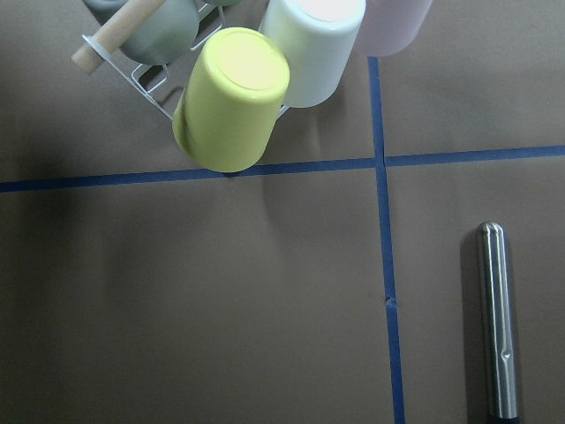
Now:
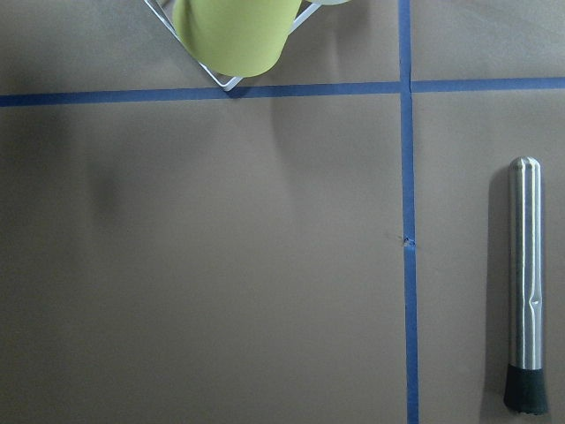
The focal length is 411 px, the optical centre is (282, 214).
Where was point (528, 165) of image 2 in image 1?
[492, 230]
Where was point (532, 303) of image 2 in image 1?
[504, 356]
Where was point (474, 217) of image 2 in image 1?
[448, 276]
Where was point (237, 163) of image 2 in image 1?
[233, 234]
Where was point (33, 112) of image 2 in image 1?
[53, 194]
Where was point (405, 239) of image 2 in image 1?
[387, 298]
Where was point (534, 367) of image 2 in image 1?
[510, 415]
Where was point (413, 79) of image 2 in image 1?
[386, 155]
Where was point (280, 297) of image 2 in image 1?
[275, 354]
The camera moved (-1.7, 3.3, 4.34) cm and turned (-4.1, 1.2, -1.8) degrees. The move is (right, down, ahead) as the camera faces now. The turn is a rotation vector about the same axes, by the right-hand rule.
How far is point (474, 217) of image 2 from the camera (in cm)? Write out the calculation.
In image 1: (448, 276)
Lens distortion: small
With the camera's turn undone = (448, 276) rotated by (4.1, -1.2, 1.8) degrees = (435, 251)
Shift in x = 435 - 474 = -39 px
Pixels from centre = 435 - 282 = 153 px
Depth = (focal length * move right - pixels from centre * move ahead) / shift = (411 * (-1.7) - 153 * 4.34) / (-39) = (-698.7 - 664.02) / (-39) = -1362.72 / (-39) = 34.9 cm
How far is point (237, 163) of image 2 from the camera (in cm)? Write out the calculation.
In image 1: (233, 234)
Lens distortion: small
With the camera's turn undone = (233, 234) rotated by (4.1, -1.2, 1.8) degrees = (224, 203)
Shift in y = 203 - 163 = 40 px
Pixels from centre = 203 - 214 = -11 px
Depth = (focal length * move down - pixels from centre * move ahead) / shift = (411 * 3.3 - (-11) * 4.34) / 40 = (1356.3 - (-47.74)) / 40 = 1404.04 / 40 = 35.1 cm
